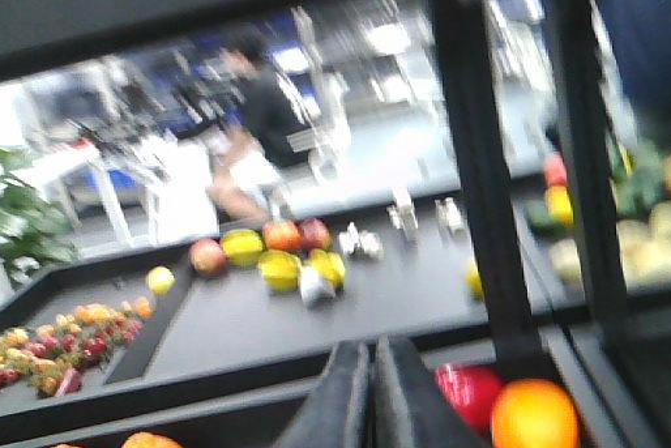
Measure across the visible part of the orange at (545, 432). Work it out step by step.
True span ≈ 9.1 cm
Endpoints: (491, 432), (578, 432)
Apparent span = 578 - 491 = 87 px
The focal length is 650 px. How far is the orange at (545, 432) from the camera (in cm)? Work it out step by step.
Depth = focal length * true span / apparent span = 650 * 9.1 / 87 = 68.0 cm
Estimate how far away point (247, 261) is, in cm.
159.2
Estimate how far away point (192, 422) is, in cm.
88.9
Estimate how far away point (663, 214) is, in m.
1.117
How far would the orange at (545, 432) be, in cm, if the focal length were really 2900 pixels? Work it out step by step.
Depth = focal length * true span / apparent span = 2900 * 9.1 / 87 = 303.3 cm
